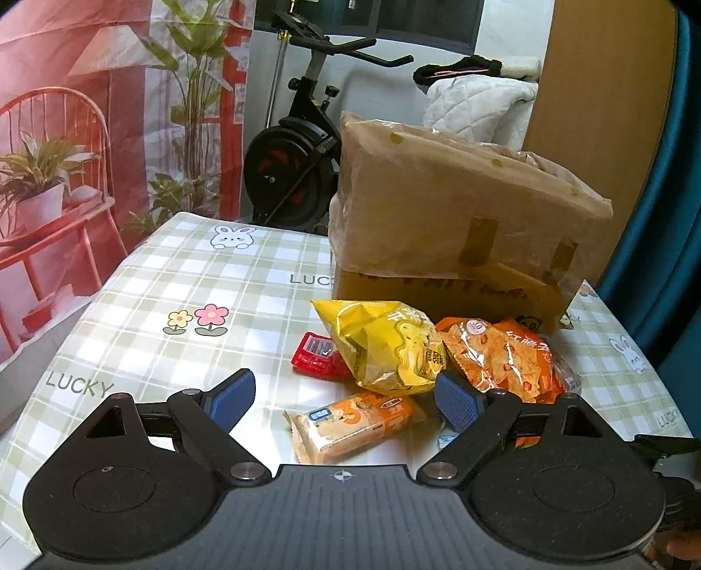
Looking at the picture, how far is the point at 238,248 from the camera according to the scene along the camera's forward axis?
0.492 metres

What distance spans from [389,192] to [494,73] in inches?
33.22

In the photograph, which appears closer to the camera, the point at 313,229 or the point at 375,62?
the point at 375,62

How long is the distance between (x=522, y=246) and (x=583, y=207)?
81mm

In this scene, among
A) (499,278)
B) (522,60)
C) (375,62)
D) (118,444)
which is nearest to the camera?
(118,444)

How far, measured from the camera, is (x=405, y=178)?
0.251 metres

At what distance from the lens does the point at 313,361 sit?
32.6 cm

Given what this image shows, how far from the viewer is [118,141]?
64.9 centimetres

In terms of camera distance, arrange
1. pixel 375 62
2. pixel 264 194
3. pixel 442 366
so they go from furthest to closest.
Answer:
1. pixel 264 194
2. pixel 375 62
3. pixel 442 366

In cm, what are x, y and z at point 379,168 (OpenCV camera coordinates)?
(3.1, -10.1, 24.7)

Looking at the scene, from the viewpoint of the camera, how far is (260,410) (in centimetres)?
28.0

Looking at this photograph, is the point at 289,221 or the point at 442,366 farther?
the point at 289,221

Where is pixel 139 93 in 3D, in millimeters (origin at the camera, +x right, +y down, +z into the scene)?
(-531, -535, 627)

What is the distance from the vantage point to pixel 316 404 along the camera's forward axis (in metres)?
0.295

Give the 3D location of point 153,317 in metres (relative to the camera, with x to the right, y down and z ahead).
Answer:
(-0.223, 0.026, 0.347)

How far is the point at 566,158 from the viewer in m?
0.556

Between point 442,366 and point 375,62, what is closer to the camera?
point 442,366

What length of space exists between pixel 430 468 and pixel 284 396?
0.837ft

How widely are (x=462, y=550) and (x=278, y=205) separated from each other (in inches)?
58.13

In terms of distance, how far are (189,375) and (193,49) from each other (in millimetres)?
921

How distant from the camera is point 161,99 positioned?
0.696 metres

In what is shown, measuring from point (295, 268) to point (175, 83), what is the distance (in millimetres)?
730

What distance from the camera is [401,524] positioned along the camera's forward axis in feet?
0.149
